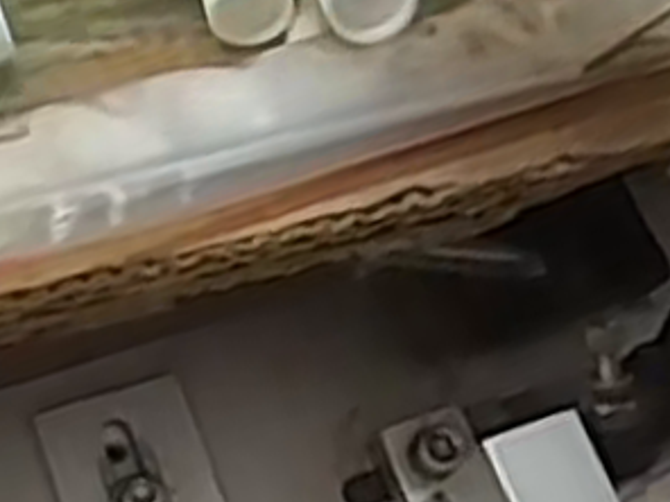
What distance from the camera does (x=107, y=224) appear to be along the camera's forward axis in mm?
292

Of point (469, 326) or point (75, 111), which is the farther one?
point (469, 326)

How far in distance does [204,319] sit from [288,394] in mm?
26

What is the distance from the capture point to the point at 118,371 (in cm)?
38.3

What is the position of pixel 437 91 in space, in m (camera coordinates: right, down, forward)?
(0.020, -0.031, 0.319)

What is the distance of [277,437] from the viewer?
0.388 meters

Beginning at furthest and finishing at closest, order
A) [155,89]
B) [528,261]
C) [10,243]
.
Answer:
1. [528,261]
2. [155,89]
3. [10,243]

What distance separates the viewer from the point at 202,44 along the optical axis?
1.125 ft

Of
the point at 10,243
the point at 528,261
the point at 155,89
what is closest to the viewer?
the point at 10,243

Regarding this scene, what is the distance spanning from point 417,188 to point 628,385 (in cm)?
6.1

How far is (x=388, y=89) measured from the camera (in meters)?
0.318

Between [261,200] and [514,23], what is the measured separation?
0.064m

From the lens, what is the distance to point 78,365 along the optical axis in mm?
385

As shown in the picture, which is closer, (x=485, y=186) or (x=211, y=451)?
(x=485, y=186)

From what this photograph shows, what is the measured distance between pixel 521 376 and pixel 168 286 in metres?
0.123

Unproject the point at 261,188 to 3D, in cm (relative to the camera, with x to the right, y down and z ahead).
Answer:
(-1.4, -1.2, 30.8)

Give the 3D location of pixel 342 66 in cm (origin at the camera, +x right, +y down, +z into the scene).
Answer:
(0.2, -3.6, 32.0)

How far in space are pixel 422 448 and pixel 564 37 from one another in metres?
0.103

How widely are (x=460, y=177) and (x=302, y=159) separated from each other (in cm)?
3.2

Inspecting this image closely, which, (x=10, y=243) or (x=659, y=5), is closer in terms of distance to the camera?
(x=10, y=243)

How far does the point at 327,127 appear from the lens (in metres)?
0.314

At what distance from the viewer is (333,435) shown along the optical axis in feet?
1.288

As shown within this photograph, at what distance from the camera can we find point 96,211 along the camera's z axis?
0.955ft
